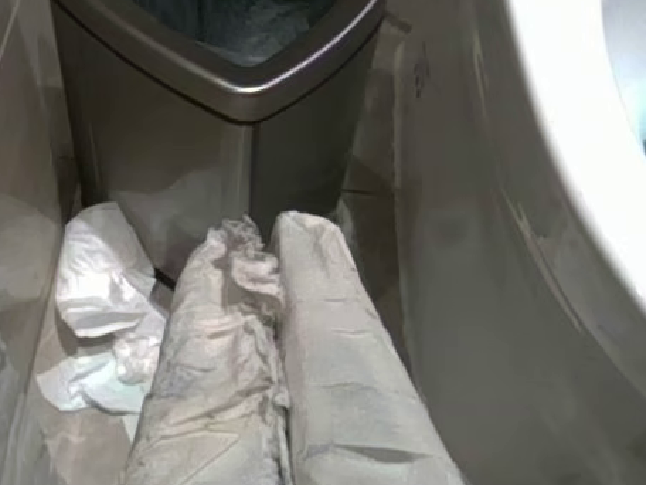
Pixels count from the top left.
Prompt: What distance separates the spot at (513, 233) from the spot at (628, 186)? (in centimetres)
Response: 6.7

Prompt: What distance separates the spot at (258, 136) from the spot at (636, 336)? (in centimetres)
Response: 31.2

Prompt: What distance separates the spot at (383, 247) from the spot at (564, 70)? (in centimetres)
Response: 47.6

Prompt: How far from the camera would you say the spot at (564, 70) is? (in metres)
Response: 0.480

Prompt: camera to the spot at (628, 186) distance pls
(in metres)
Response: 0.443

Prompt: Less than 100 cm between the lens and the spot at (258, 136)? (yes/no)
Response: Yes

